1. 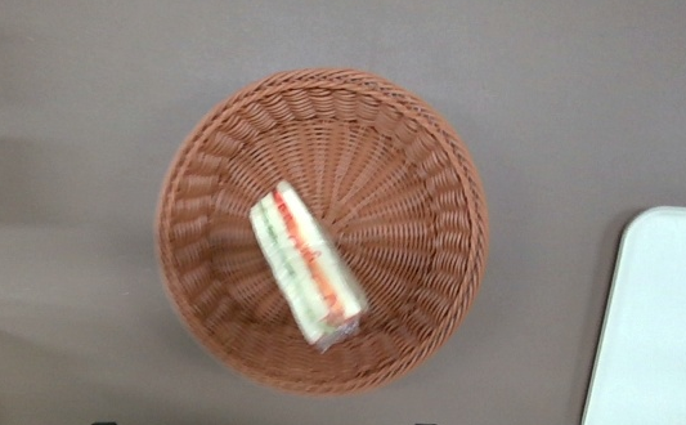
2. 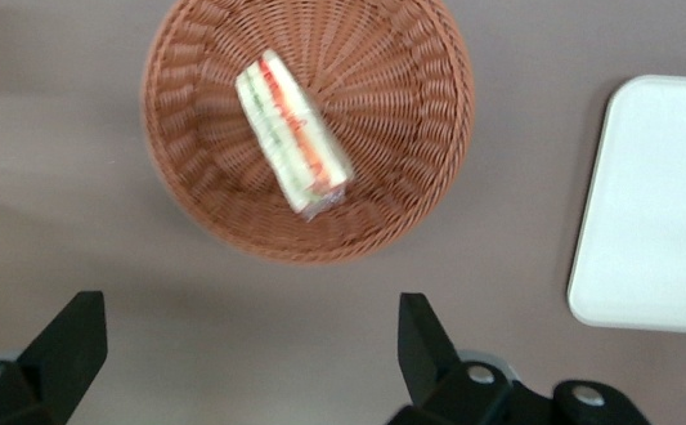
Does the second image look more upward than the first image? No
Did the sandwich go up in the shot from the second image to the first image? No
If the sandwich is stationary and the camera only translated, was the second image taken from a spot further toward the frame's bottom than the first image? Yes
